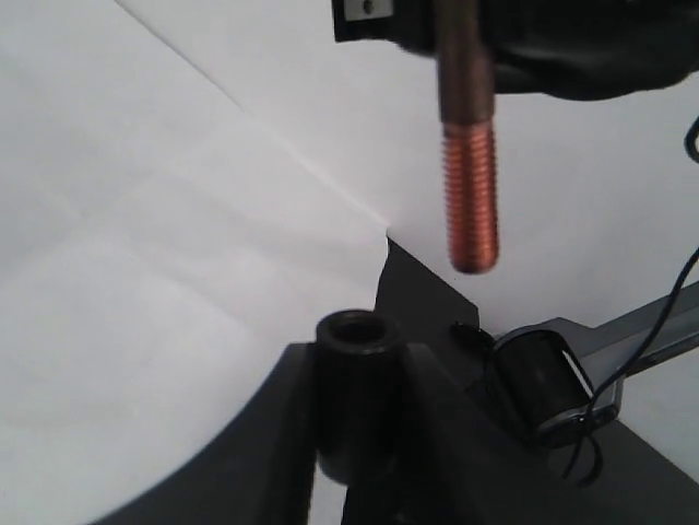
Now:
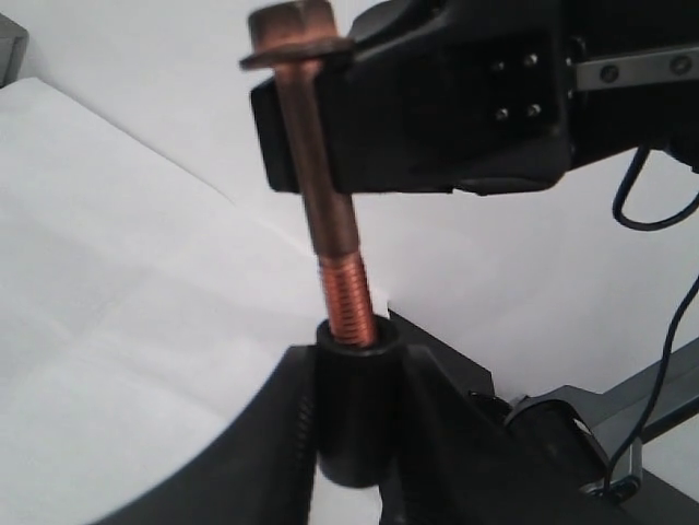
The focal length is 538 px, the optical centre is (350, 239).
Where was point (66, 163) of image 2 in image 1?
[74, 43]
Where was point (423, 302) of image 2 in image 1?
[421, 233]
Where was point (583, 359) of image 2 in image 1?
[569, 304]
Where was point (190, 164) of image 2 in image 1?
[201, 63]
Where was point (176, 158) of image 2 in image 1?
[187, 54]
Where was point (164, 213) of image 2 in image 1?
[172, 110]
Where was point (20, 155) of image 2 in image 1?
[28, 28]
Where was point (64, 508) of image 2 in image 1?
[67, 376]
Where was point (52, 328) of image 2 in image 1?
[59, 206]
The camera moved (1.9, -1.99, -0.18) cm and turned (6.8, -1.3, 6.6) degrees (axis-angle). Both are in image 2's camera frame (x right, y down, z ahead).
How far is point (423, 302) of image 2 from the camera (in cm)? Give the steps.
Match in image 1: (421, 233)
Lens distortion: small
Without the rotation = (421, 233) rotated by (-6.8, 1.3, -6.6) degrees = (436, 288)
Disparity in y = 288 - 302 = -14 px
Pixels from centre = 288 - 239 = 49 px
Depth = (focal length * move down - pixels from centre * move ahead) / disparity = (538 * (-1.99) - 49 * (-0.18)) / (-14) = (-1070.62 - (-8.82)) / (-14) = -1061.8 / (-14) = 75.8 cm
